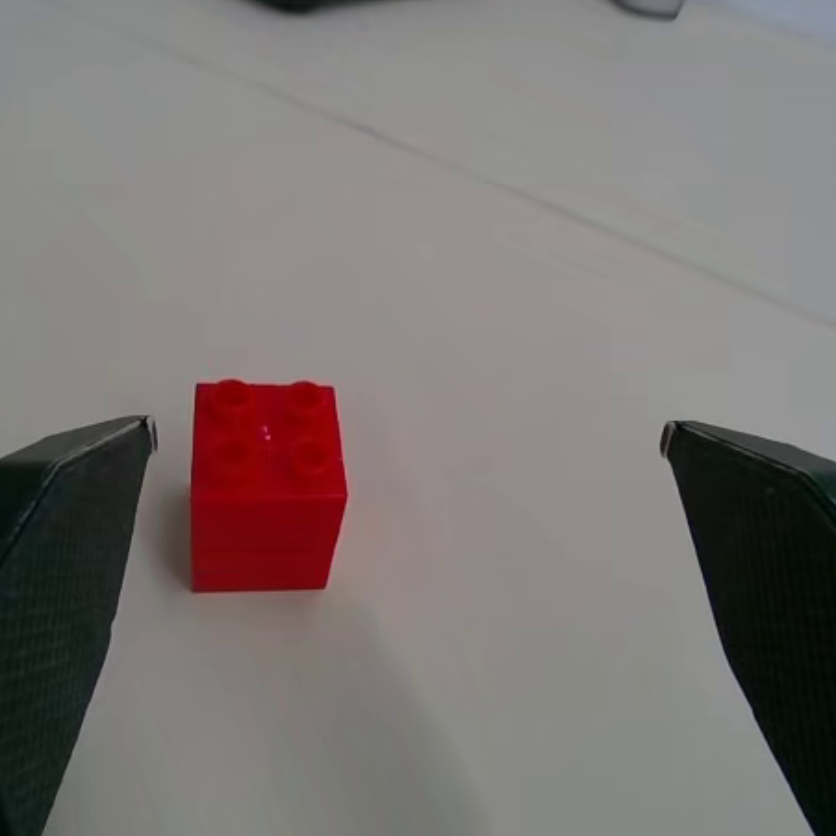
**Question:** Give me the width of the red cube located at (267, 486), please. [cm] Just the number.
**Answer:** 3.0

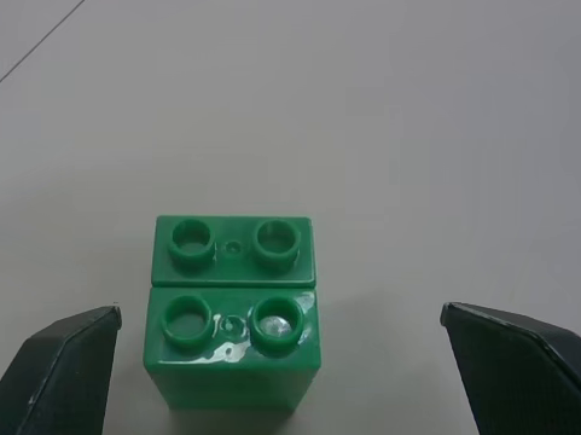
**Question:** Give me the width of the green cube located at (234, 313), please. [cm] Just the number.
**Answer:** 3.4

